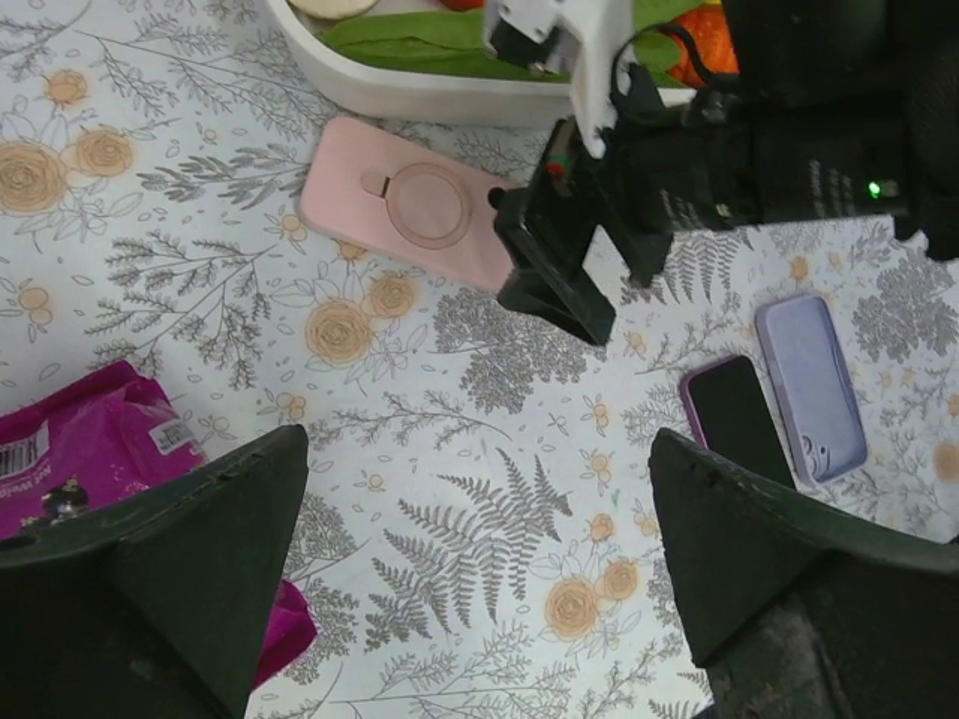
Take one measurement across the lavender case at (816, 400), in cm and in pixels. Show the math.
Real span ≈ 15.3 cm
Endpoints: (788, 298), (838, 477)
Apparent span = √((838 - 788)² + (477 - 298)²) = 186 px
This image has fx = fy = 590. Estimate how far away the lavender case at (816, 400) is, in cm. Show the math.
Depth = focal length · real span / apparent span = 590 · 15.3 / 186 = 48.5 cm
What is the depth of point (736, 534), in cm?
9.8
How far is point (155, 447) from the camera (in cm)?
25.6
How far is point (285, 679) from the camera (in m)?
0.326
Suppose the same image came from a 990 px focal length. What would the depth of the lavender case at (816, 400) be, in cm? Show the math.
Depth = focal length · real span / apparent span = 990 · 15.3 / 186 = 81.4 cm
